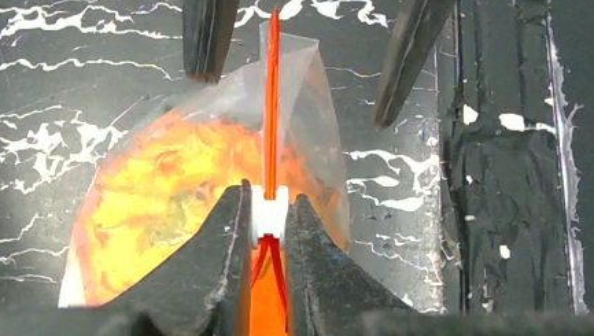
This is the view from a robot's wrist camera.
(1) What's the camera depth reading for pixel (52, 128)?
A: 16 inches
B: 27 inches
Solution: A
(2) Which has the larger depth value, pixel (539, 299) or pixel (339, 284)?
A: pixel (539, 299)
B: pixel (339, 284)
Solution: A
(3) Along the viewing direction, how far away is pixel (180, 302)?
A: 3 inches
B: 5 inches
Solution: A
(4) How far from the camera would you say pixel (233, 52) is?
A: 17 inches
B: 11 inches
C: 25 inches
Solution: A
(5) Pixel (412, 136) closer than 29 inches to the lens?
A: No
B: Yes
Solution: B
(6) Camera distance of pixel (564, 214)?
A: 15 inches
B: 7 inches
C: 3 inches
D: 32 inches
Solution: A
